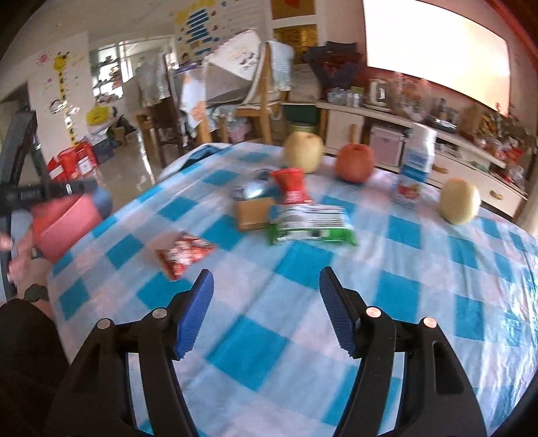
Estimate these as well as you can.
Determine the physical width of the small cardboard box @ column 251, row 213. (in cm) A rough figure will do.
4 cm

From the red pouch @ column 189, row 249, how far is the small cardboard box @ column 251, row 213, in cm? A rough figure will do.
10 cm

